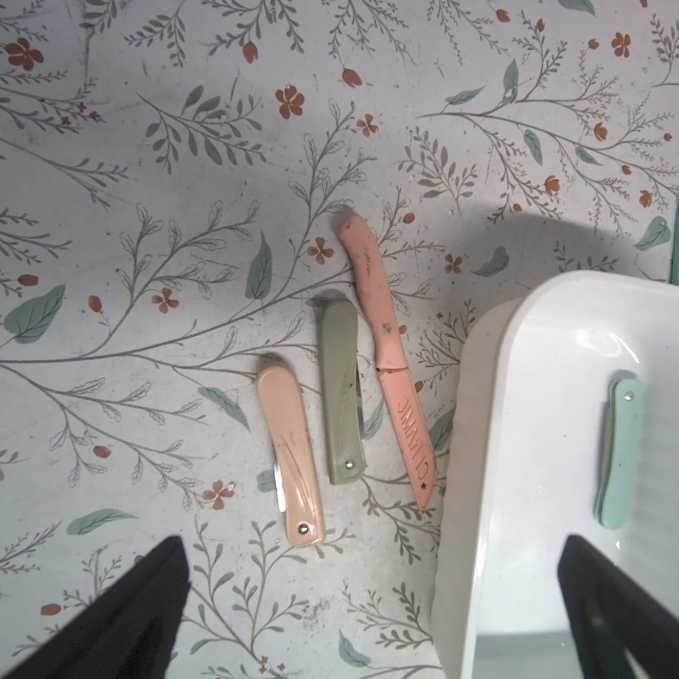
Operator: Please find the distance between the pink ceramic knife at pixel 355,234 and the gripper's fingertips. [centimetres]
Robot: 16.3 centimetres in a straight line.
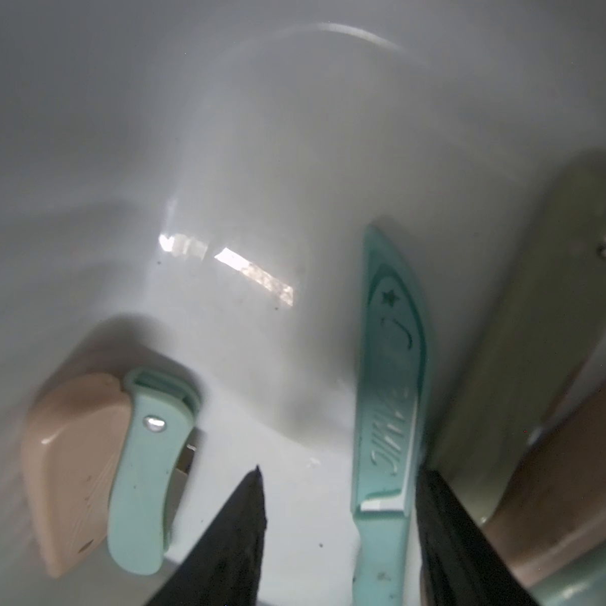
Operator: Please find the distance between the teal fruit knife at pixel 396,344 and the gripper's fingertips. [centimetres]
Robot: 4.5 centimetres in a straight line.
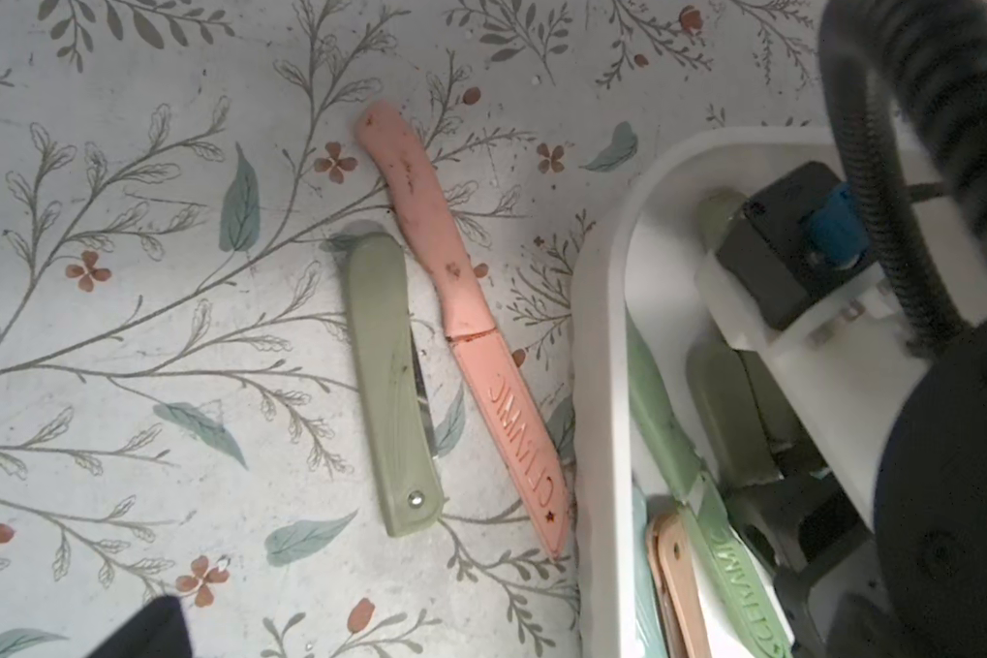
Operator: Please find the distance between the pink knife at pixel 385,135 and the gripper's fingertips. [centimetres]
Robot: 17.2 centimetres in a straight line.
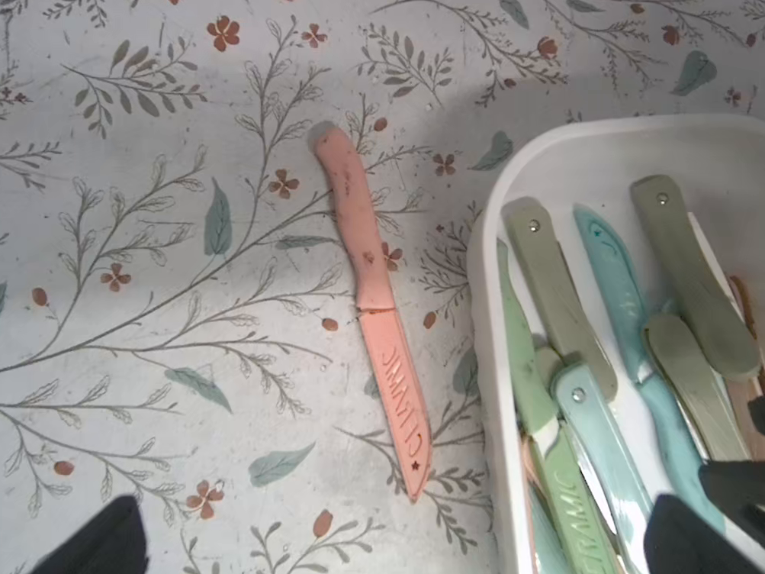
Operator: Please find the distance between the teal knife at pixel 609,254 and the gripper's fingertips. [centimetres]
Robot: 20.6 centimetres in a straight line.
